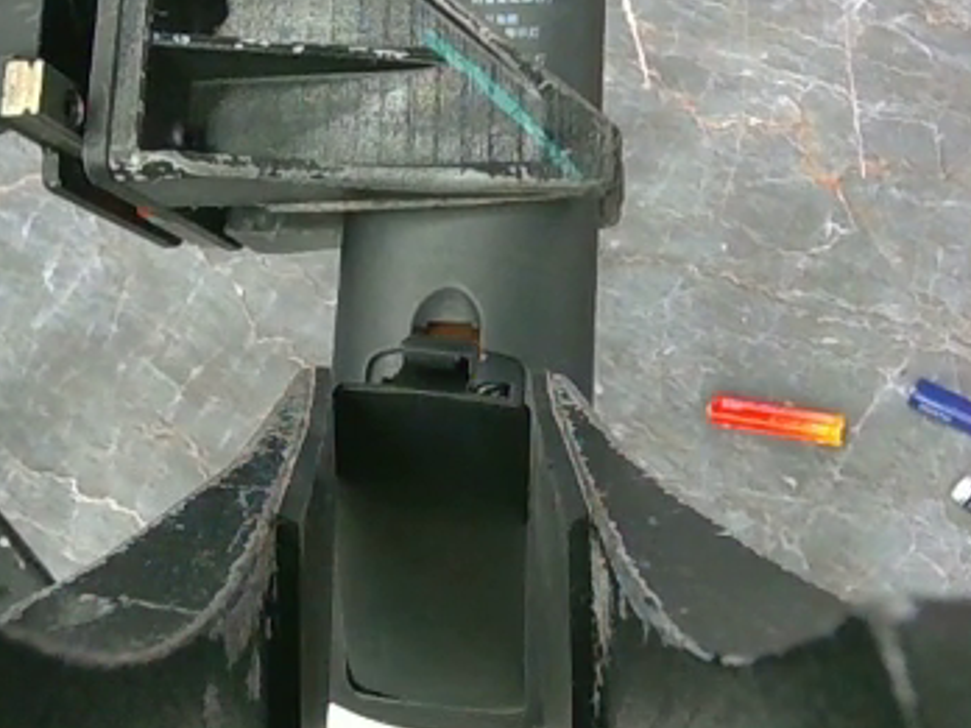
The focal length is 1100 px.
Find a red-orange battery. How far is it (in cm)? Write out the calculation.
Pixel: (738, 414)
Edge pixels: (707, 409), (844, 432)
Apparent span = √((844 − 707)² + (432 − 409)²) = 139 px
Physical span ≈ 4.4 cm
Distance from the camera = focal length × physical span ÷ apparent span = 1100 × 4.4 ÷ 139 = 34.8 cm
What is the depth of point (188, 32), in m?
0.19
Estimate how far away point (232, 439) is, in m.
0.41
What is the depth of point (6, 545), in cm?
40.5
